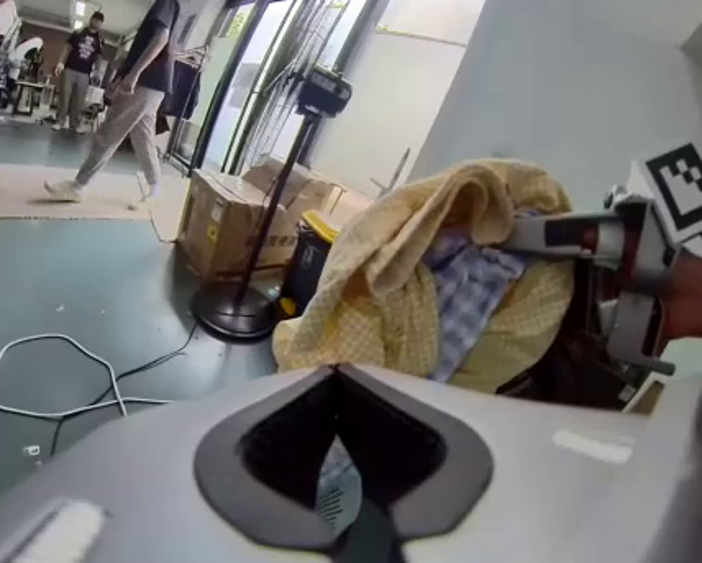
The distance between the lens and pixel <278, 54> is one hundred sixty-five centimetres.
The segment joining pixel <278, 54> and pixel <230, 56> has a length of seventy-six centimetres.
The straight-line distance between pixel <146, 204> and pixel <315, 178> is one hundred twenty-nine centimetres.
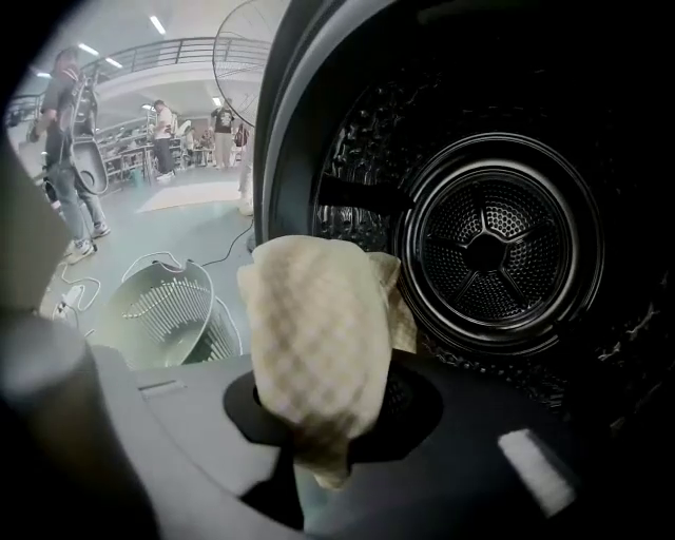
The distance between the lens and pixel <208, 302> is thirty-seven centimetres.
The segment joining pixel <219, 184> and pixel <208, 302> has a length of two hundred thirty-three centimetres.
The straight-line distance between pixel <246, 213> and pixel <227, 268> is seventy-two centimetres.
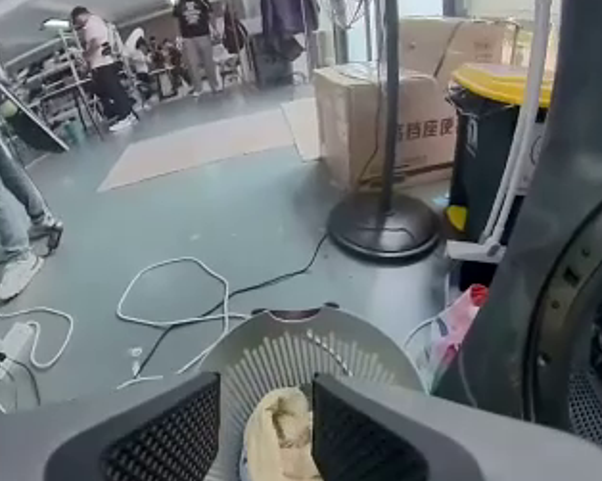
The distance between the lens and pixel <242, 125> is two hundred eighteen centimetres.
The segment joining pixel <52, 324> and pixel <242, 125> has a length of one hundred ninety-one centimetres.
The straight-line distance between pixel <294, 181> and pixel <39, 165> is three hundred twenty centimetres.
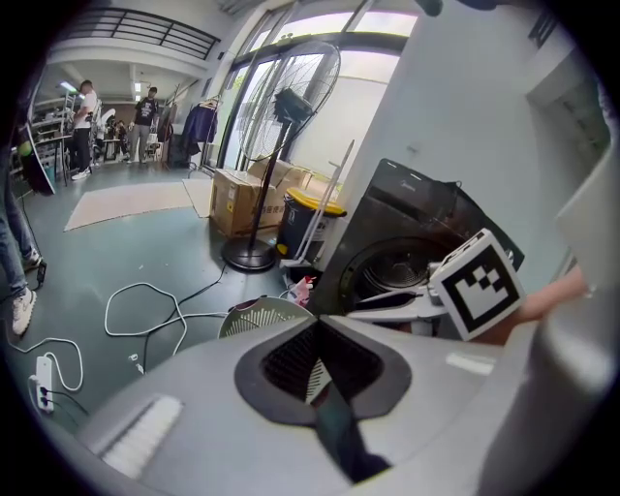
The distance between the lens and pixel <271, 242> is one hundred thirty-one centimetres.
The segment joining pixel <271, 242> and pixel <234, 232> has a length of thirty-four centimetres.
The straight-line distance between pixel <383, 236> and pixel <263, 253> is eighty-eight centimetres.
